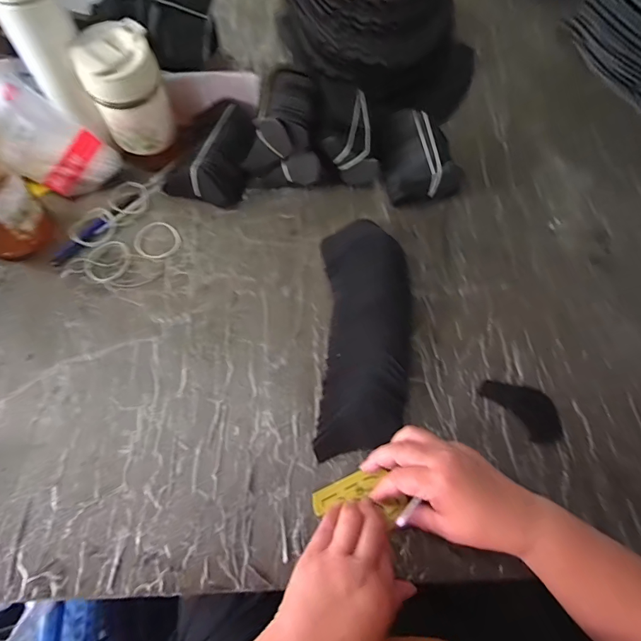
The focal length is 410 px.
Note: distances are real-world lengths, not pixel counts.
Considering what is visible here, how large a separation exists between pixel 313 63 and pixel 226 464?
1.974ft

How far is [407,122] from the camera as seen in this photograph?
568 millimetres

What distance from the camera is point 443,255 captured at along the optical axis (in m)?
0.53

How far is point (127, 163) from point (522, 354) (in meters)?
0.58

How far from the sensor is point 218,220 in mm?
537

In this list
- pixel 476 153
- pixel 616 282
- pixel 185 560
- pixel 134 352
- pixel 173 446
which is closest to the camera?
pixel 185 560

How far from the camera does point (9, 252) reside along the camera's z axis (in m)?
0.50

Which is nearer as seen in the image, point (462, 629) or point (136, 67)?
point (462, 629)

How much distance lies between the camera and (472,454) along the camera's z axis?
37.1cm

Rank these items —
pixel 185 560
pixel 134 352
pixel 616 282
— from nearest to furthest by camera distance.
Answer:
1. pixel 185 560
2. pixel 134 352
3. pixel 616 282

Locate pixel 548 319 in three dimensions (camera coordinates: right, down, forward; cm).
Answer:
(27.5, -0.1, 49.0)

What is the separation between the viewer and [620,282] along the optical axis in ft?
1.72

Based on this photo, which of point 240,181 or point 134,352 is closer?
point 134,352

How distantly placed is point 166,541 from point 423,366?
0.31 metres

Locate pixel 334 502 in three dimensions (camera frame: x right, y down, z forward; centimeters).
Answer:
(1.3, 17.3, 38.6)

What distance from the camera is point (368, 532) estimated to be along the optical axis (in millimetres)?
336

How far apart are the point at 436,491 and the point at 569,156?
0.55m

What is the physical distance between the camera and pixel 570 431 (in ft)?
1.41

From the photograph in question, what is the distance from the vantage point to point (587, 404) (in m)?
0.45

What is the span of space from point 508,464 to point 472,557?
9.7 cm

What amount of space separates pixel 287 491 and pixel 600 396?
1.167 feet

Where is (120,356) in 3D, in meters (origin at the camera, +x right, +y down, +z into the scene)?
(-0.222, 0.040, 0.450)

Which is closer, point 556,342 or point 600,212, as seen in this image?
point 556,342
